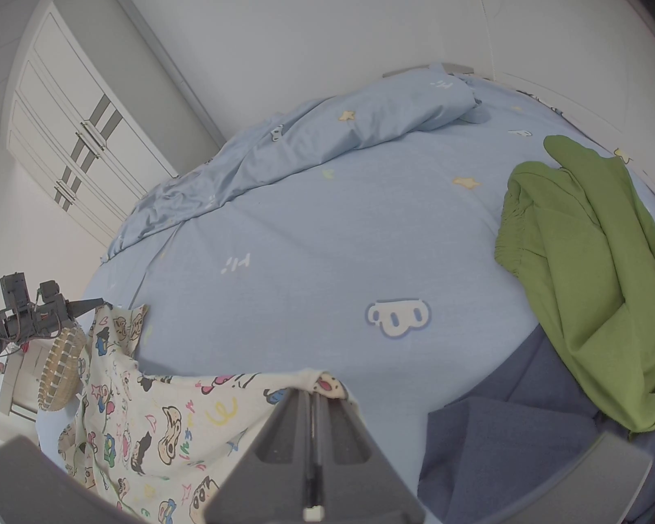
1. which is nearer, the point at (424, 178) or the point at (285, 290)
Measured from the camera, the closer of the point at (424, 178) and the point at (285, 290) is the point at (285, 290).
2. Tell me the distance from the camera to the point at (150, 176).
Relative to the camera, the point at (150, 176) sits at a depth of 96.8 cm.
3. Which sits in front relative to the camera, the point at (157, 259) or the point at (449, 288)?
Depth-wise, of the point at (157, 259) and the point at (449, 288), the nearer is the point at (449, 288).
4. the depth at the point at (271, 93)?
Along the camera's viewing axis, the point at (271, 93) is 108.2 cm out.
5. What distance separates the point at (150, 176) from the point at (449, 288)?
The distance of the point at (150, 176) from the point at (449, 288) is about 151.3 cm.
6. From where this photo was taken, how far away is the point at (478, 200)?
The camera sees the point at (478, 200) at a depth of 21.5 cm.
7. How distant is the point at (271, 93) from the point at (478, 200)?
Straight-line distance, the point at (478, 200) to the point at (271, 93): 140.2 cm.
